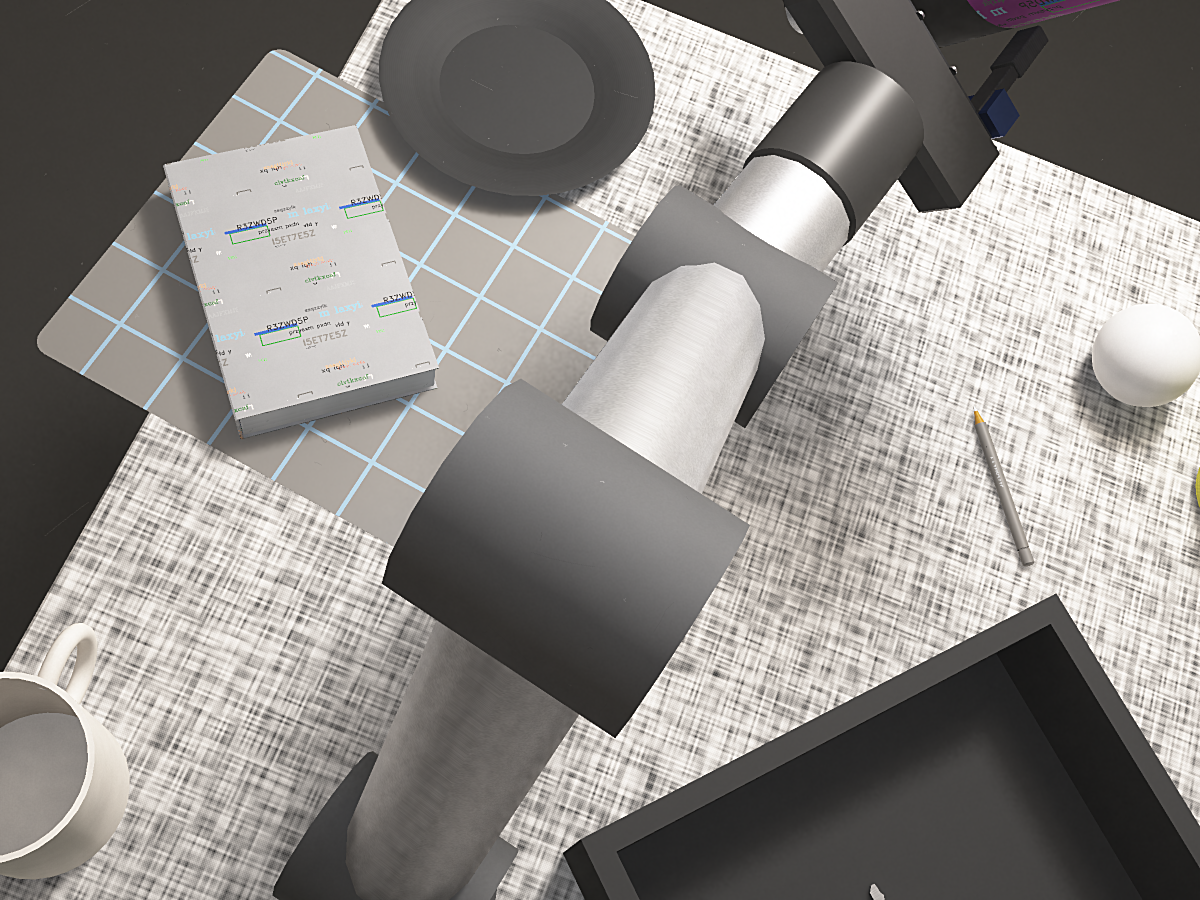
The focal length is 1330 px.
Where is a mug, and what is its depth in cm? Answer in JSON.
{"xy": [56, 766], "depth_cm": 70.1}
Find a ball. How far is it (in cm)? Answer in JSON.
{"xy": [1147, 355], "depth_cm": 83.0}
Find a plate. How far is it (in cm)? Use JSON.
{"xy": [518, 90], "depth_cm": 90.2}
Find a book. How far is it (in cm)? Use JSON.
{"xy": [300, 280], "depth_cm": 79.7}
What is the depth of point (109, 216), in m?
1.576
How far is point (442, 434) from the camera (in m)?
0.806
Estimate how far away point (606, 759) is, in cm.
74.8
